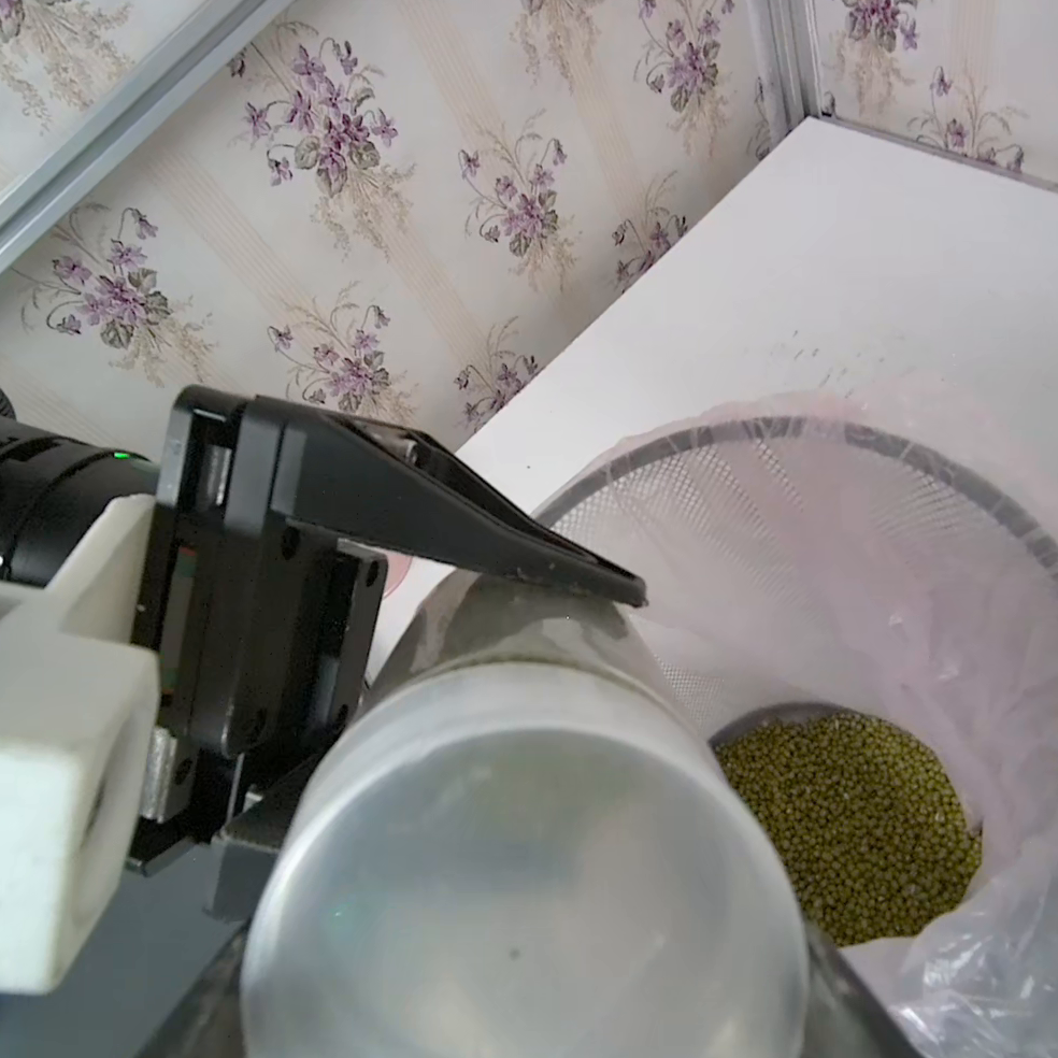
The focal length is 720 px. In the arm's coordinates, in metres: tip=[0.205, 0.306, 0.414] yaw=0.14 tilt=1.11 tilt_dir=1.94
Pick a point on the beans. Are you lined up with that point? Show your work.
Beans: pixel (852, 826)
Where the gripper would land if lowered straight down: (537, 964)
Gap right in the image ~ 0.029 m
Gap up in the image ~ 0.106 m
Image right, in the arm's axes = (cos(yaw), sin(yaw)) = (cos(0.14), sin(0.14)) = (0.990, 0.140)
Image up, in the arm's axes = (-sin(yaw), cos(yaw)) = (-0.140, 0.990)
Move = gap right * image right + gap up * image up = 0.029 * (0.990, 0.140) + 0.106 * (-0.140, 0.990) = (0.014, 0.109) m
Target = tip + move = (0.205, 0.306) + (0.014, 0.109) = (0.219, 0.415) m
Distance to move = sqrt(0.014**2 + 0.109**2) = 0.110 m
Lined up (within 0.02 m)? 0.110 >= 0.02, so no
